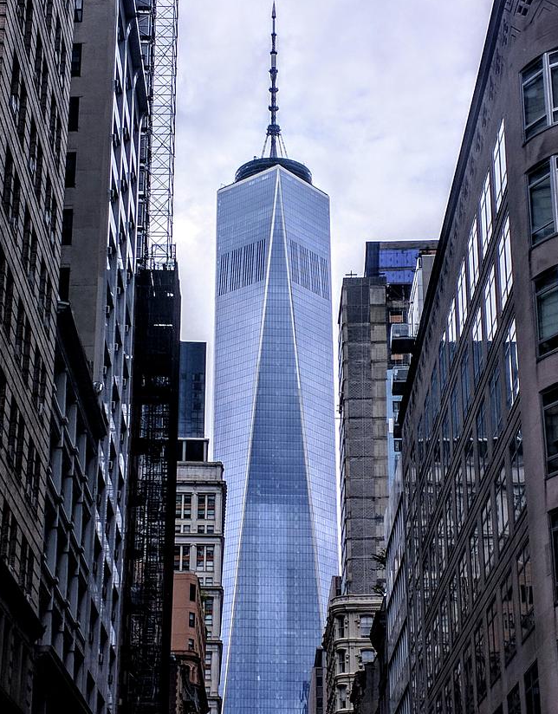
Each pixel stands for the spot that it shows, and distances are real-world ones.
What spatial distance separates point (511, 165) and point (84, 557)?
3062cm

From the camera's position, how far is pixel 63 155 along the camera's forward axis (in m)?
57.6

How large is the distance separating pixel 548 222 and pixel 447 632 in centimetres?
2609

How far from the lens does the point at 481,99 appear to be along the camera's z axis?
185 feet

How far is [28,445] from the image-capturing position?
161 feet

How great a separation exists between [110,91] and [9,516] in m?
39.8

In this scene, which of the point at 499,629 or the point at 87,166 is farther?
the point at 87,166

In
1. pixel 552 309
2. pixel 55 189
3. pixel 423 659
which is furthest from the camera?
pixel 423 659

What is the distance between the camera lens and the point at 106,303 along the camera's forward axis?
249ft

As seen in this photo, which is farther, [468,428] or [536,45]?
[468,428]

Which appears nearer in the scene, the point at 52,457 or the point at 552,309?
the point at 552,309

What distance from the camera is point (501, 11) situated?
5147 centimetres

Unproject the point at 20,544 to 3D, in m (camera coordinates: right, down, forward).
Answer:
(-8.80, 6.38, 47.09)

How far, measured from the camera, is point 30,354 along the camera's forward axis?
49272 mm

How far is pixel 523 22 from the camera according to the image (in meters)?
49.4

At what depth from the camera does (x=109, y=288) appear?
255ft

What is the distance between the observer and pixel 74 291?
73.8 metres

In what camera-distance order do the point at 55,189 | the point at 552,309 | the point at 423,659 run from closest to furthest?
the point at 552,309
the point at 55,189
the point at 423,659

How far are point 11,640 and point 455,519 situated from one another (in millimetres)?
24795

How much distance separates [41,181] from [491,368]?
1850cm

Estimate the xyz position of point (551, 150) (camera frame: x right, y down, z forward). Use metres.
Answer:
(9.11, -6.91, 46.35)

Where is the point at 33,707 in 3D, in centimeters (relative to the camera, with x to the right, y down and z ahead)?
(-926, 1321, 5218)

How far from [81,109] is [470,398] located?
105 ft
